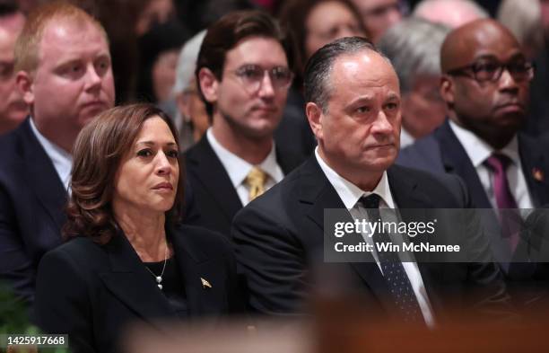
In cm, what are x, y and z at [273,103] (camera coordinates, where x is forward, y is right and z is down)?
(948, -1, -33)

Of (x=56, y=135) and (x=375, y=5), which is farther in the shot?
(x=375, y=5)

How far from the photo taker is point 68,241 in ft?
23.6

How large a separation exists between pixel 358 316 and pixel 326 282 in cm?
10

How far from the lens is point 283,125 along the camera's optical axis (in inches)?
440

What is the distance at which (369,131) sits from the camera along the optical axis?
7.59 meters

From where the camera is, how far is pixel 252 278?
24.7 ft

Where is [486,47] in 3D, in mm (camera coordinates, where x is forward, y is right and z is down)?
(9695, 977, -595)

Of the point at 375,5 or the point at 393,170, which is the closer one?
the point at 393,170

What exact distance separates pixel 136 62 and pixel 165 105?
0.42m

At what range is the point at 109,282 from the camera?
6879 mm

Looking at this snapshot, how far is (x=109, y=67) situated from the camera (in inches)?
358

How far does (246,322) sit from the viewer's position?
23.4ft

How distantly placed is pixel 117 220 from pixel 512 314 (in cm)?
140

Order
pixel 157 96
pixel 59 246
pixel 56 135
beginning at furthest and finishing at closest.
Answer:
pixel 157 96 > pixel 56 135 > pixel 59 246

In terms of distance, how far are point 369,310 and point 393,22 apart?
10.8 m

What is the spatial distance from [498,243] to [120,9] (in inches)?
207

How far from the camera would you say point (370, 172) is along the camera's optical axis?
25.1 ft

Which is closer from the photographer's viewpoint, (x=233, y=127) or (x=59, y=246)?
(x=59, y=246)

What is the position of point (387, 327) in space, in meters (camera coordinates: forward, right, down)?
(3.47, 0.19, 0.25)

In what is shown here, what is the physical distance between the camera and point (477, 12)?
13883mm

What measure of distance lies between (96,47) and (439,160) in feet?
5.66

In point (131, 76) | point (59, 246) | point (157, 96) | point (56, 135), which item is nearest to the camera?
point (59, 246)
